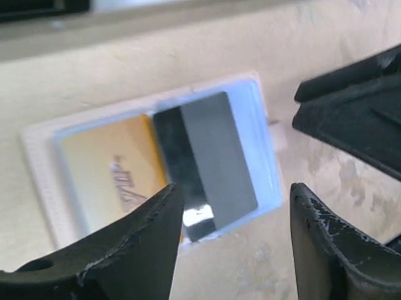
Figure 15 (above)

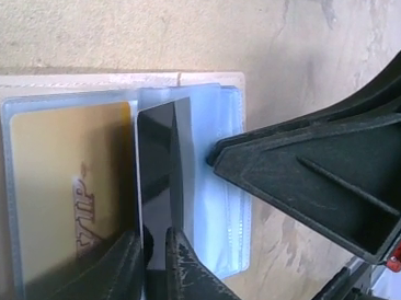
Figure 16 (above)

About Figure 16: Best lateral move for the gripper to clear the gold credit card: right.
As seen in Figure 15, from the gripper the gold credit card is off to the left.
